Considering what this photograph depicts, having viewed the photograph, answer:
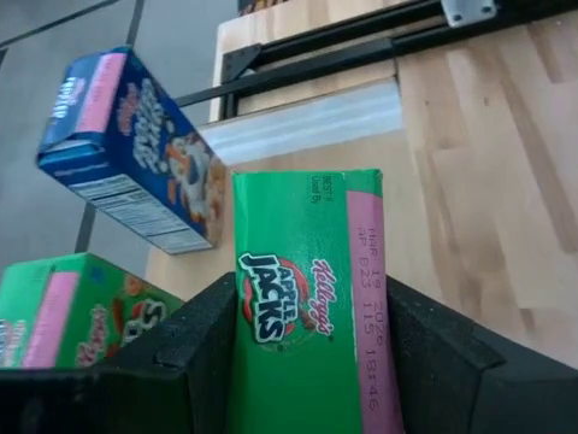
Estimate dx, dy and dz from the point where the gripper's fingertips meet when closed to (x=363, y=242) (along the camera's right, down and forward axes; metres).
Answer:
(0.012, -0.014, -0.018)

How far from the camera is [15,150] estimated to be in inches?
85.75

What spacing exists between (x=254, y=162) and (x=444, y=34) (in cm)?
32.0

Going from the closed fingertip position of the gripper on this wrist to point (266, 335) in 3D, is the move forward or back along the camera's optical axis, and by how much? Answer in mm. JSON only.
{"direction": "back", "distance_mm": 25}

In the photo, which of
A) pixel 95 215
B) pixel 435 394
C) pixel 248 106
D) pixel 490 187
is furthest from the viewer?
pixel 95 215

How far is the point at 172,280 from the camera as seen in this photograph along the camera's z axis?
0.272 meters

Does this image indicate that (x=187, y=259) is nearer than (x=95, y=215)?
Yes

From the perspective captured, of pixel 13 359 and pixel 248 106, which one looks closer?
pixel 13 359

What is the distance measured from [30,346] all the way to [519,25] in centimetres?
54.9

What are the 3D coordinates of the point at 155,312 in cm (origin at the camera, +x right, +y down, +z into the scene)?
(-6.4, 4.6, 18.3)

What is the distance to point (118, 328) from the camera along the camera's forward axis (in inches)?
6.20

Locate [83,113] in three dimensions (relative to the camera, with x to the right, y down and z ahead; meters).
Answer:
(-0.098, -0.049, 0.181)

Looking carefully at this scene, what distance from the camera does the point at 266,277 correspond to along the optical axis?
0.291 ft

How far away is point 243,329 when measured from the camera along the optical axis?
86 mm

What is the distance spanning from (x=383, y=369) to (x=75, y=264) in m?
0.119

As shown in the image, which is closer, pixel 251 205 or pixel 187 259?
pixel 251 205

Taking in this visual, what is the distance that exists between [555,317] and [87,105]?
1.202 feet

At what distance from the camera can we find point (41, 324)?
134mm

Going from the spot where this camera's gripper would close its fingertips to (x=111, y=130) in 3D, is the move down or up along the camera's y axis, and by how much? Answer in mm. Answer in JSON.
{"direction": "up", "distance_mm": 61}

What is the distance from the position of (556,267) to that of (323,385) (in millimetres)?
335

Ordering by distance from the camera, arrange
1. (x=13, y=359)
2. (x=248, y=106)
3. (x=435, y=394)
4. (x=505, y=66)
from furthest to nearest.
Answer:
(x=248, y=106)
(x=505, y=66)
(x=13, y=359)
(x=435, y=394)

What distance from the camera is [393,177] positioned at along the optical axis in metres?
0.255

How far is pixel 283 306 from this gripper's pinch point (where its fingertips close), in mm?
24

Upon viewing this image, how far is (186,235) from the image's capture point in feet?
0.820

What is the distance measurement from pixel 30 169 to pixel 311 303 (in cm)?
243.9

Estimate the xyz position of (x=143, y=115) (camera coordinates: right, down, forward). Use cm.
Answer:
(-7.9, -5.6, 20.9)

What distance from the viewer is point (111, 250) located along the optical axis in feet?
5.353
